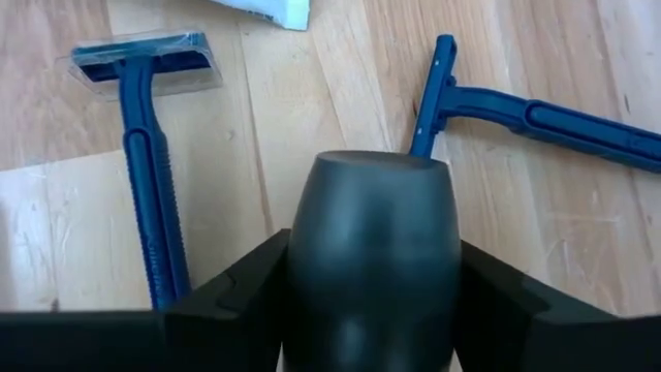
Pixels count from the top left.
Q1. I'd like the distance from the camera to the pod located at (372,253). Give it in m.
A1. 0.070 metres.

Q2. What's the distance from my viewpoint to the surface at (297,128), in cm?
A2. 11.2 centimetres.

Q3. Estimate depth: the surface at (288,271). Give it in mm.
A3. 80 millimetres.

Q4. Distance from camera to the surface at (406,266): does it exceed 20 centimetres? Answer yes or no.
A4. No.

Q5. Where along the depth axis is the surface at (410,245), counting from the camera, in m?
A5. 0.070 metres.

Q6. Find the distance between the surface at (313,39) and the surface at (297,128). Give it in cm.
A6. 3.1 centimetres.

